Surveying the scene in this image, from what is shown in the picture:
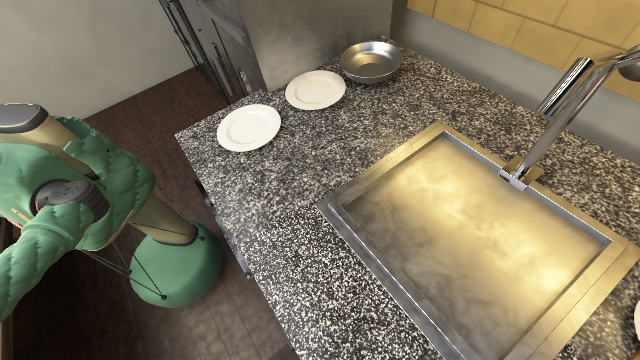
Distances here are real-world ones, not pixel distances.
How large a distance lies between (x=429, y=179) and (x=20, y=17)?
3.392m

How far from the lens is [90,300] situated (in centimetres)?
181.7

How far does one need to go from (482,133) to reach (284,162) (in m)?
0.744

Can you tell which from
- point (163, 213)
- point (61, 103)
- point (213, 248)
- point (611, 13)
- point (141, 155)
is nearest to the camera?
point (611, 13)

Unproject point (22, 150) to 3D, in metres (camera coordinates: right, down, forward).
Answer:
(-0.963, -0.095, 0.895)

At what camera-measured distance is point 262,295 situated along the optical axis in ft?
5.569

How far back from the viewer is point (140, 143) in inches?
103.78

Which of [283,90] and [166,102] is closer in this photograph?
[283,90]

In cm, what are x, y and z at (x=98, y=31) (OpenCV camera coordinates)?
(-208.2, -139.6, 259.9)

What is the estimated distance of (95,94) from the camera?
2898 millimetres

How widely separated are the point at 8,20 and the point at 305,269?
128.05 inches

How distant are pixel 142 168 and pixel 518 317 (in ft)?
4.768

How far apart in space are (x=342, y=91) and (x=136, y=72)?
9.285ft

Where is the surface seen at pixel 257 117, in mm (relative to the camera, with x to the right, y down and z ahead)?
(-276, -276, 1220)

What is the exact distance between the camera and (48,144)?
3.148ft

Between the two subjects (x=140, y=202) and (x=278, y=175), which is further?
(x=140, y=202)

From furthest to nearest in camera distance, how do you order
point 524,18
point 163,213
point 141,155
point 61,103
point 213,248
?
1. point 61,103
2. point 141,155
3. point 213,248
4. point 163,213
5. point 524,18

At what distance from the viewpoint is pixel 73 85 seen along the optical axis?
2745 mm

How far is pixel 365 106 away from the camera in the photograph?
3.873 feet

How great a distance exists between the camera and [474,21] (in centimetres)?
130.2

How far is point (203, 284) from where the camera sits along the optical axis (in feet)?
5.467

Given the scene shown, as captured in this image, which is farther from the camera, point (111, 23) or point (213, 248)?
point (111, 23)

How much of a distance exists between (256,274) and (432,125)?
0.830 meters
